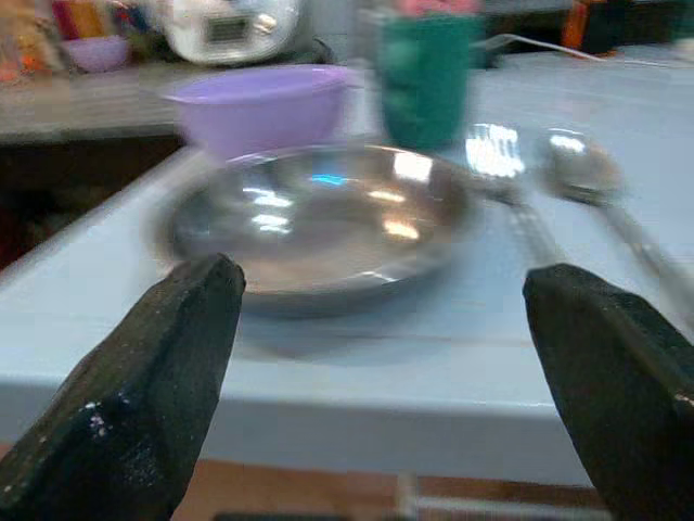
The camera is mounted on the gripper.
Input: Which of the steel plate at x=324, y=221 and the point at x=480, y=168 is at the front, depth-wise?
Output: the steel plate at x=324, y=221
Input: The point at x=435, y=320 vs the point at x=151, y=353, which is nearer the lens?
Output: the point at x=151, y=353
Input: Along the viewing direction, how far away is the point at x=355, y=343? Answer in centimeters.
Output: around 17.1 cm
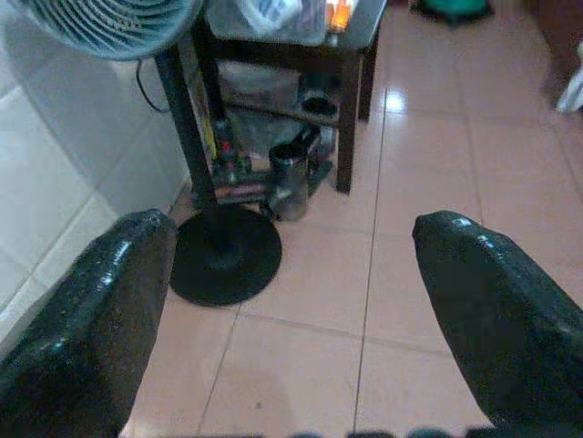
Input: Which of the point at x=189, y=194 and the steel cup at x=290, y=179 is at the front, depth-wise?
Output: the steel cup at x=290, y=179
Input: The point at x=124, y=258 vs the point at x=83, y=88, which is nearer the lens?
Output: the point at x=124, y=258
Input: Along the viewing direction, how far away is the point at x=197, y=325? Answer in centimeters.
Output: around 83.7 cm
